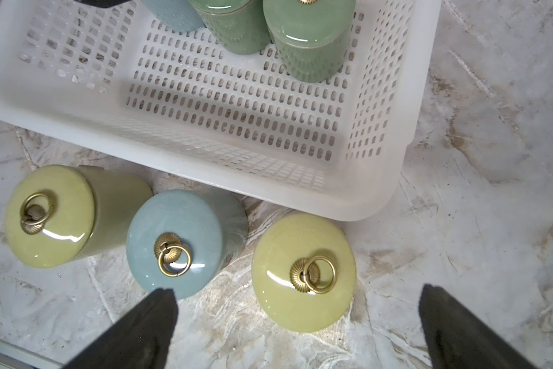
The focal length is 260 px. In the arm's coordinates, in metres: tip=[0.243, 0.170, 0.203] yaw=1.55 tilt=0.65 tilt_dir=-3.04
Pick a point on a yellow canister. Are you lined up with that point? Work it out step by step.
Yellow canister: pixel (303, 243)
Going straight down, the gripper lands at: (312, 253)
Gap right in the image ≈ -0.007 m
Gap up in the image ≈ 0.006 m
Image right, in the arm's axes = (cos(yaw), sin(yaw)) = (cos(1.55), sin(1.55)) = (0.021, 1.000)
Image up, in the arm's axes = (-sin(yaw), cos(yaw)) = (-1.000, 0.021)
Move = gap right × image right + gap up × image up = -0.007 × (0.021, 1.000) + 0.006 × (-1.000, 0.021) = (-0.006, -0.007) m
Target = tip + move = (0.243, 0.170) + (-0.006, -0.007) = (0.237, 0.163) m
Length of the move = √((-0.006)² + (-0.007)²) = 0.009 m
Lined up (within 0.02 m)? 0.009 < 0.02, so yes
